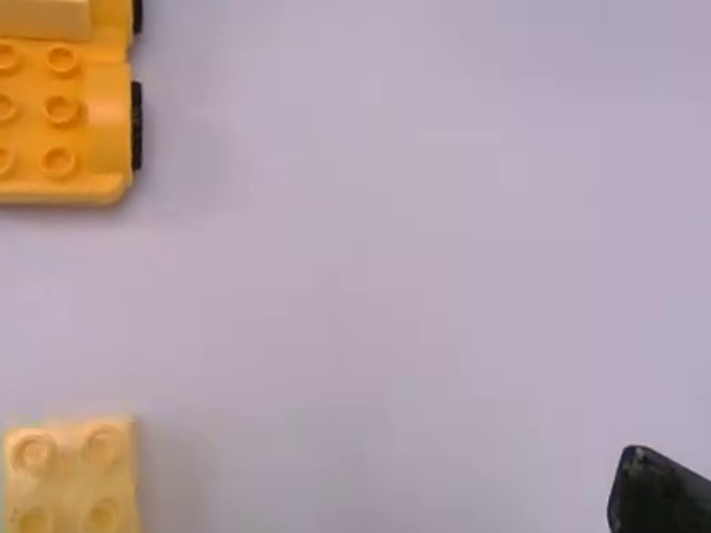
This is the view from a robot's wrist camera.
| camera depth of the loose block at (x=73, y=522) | 153 millimeters |
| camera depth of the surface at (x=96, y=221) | 194 millimeters |
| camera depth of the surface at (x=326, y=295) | 210 millimeters |
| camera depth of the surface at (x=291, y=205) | 214 millimeters |
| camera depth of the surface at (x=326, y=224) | 217 millimeters |
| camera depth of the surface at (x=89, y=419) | 163 millimeters |
